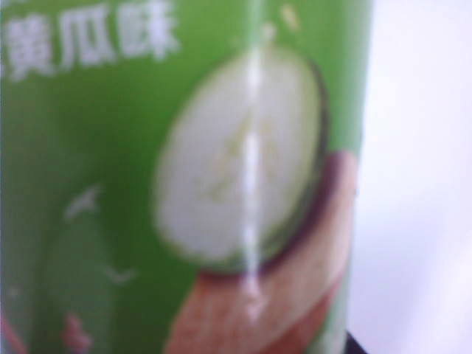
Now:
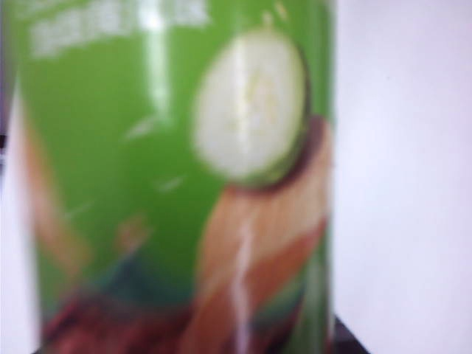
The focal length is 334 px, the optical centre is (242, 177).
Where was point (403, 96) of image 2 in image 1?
out of view
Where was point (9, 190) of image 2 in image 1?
out of view
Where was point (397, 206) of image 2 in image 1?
out of view
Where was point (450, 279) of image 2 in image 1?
out of view
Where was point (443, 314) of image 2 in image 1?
out of view
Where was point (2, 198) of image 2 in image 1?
out of view
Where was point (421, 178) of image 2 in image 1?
out of view
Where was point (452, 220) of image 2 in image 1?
out of view
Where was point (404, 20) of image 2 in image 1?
out of view
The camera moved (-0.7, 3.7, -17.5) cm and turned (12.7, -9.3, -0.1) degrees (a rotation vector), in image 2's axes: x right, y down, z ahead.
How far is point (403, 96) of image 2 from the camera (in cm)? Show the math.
Same point in image 1: out of view, so can't triangulate
Depth by eye ≈ 26.2 cm
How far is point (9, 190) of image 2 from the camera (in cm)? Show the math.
Same point in image 1: out of view, so can't triangulate
Depth by eye ≈ 33.2 cm
